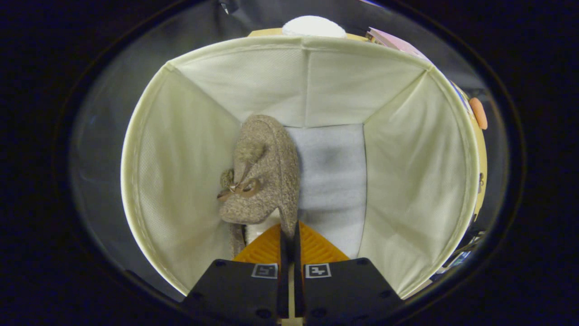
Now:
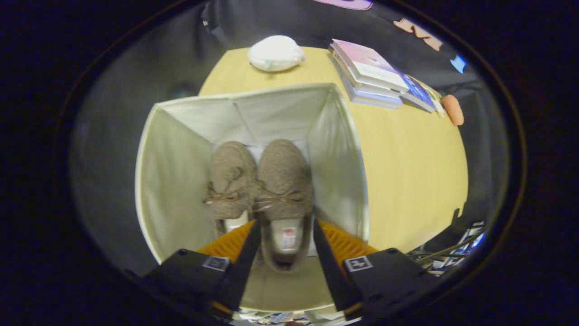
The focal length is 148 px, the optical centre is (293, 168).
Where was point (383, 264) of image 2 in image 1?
on the gripper
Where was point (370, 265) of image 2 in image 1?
on the gripper
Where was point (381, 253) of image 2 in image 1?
on the gripper
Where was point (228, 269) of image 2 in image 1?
on the gripper
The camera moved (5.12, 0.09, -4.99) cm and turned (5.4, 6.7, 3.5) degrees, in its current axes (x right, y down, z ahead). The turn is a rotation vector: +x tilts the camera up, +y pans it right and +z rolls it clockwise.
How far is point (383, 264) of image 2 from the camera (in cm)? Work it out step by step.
Match in image 1: it moves with the camera, so can't triangulate
Estimated depth ~ 5.3 cm
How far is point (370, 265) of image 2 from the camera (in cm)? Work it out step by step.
Match in image 1: it moves with the camera, so can't triangulate
Estimated depth ~ 5.6 cm
